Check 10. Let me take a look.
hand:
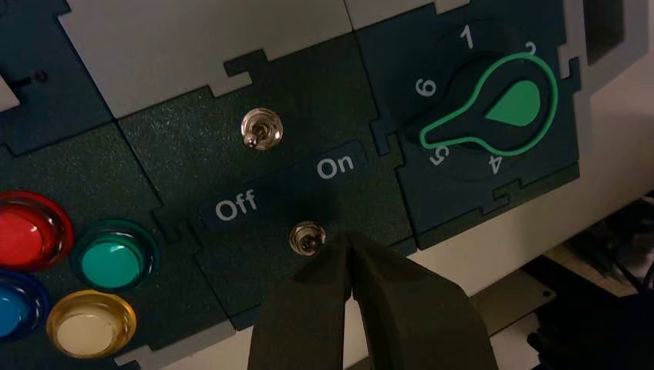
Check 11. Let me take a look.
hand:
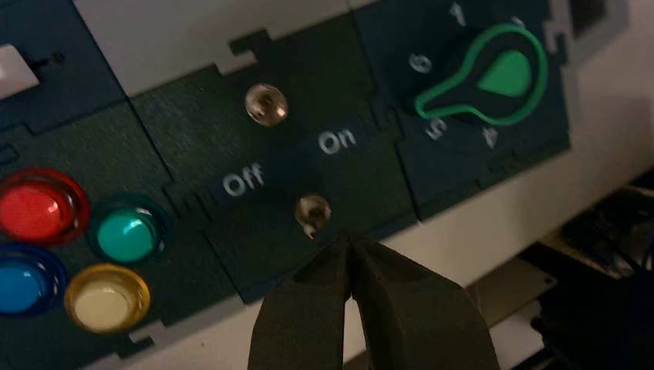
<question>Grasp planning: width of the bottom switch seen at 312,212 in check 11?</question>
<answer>~18 millimeters</answer>
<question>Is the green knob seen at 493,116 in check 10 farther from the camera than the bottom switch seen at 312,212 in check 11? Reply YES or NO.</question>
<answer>NO</answer>
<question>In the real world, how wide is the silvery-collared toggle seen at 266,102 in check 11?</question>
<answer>~18 millimeters</answer>
